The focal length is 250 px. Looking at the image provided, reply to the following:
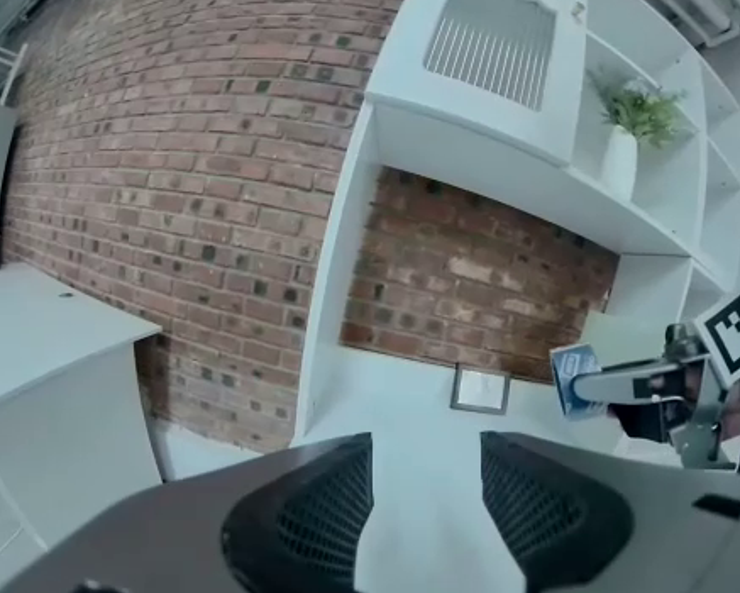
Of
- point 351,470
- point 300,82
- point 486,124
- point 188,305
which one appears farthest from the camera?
point 188,305

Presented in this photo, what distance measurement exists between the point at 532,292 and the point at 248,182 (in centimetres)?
83.2

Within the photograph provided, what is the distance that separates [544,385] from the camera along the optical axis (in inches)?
22.71

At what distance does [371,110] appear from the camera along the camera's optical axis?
1.002 feet

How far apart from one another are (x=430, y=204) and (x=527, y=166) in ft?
0.981

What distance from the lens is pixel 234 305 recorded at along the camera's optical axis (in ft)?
2.289

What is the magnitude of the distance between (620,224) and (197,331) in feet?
3.626

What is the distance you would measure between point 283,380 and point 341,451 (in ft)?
2.326

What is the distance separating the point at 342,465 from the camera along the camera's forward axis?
7.9 cm

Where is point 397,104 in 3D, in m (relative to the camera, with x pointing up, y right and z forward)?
(0.253, 0.025, 0.292)

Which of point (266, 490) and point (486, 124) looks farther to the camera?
point (486, 124)

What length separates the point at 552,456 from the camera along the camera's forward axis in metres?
0.056

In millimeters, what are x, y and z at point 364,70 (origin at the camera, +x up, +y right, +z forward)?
(604, -42, 567)

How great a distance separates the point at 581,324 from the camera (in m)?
0.622

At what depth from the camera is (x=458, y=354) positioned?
670 mm

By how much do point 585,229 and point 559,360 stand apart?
458 millimetres

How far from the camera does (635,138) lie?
0.966 feet

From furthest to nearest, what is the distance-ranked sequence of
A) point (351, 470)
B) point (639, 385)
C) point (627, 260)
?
1. point (627, 260)
2. point (639, 385)
3. point (351, 470)

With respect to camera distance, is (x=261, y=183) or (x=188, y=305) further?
(x=188, y=305)

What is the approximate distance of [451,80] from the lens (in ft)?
0.891

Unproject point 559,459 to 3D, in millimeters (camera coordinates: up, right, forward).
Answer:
(-48, 53, 53)

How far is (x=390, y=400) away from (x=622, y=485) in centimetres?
57.0

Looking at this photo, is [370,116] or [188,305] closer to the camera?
[370,116]
